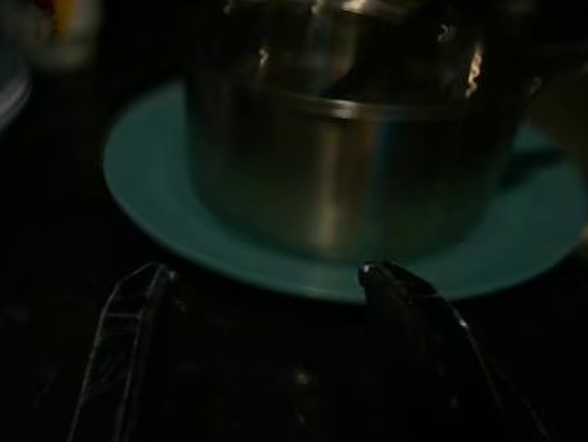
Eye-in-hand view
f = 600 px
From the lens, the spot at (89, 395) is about 73 mm away.
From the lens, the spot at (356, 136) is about 212 mm away.
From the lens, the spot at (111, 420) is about 70 mm away.
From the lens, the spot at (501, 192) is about 282 mm away.
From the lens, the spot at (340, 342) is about 217 mm away.
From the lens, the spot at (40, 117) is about 334 mm away.
